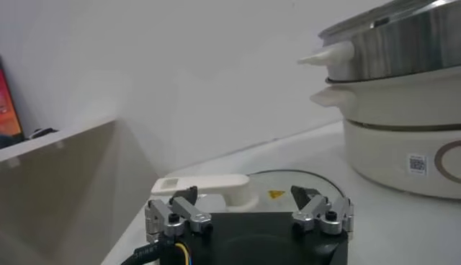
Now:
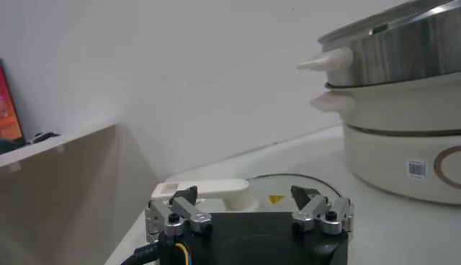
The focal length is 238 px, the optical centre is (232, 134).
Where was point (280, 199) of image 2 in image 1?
[280, 195]
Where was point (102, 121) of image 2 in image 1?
[102, 117]
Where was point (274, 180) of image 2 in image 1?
[274, 176]
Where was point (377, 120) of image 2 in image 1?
[378, 115]
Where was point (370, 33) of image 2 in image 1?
[371, 26]
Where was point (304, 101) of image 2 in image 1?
[304, 96]
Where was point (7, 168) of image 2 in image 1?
[6, 164]
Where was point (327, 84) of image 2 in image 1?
[328, 79]
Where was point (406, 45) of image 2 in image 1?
[408, 38]
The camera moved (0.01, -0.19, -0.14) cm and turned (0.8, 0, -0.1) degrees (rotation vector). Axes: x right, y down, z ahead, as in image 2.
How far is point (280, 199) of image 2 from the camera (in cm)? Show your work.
Same point in image 1: (280, 195)
Lens distortion: small
With the camera's turn undone = (280, 195) rotated by (-0.8, 0, 0.1) degrees = (280, 199)
Shift in x = 280 - 280 = 0 px, too small to triangulate
Depth by eye ≈ 34.8 cm
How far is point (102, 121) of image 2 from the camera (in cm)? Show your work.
Same point in image 1: (102, 117)
Lens distortion: small
With the camera's turn undone = (102, 117) rotated by (-0.8, 0, 0.1) degrees = (102, 120)
Shift in y = 120 - 121 = -1 px, too small to triangulate
Depth by eye ≈ 67.5 cm
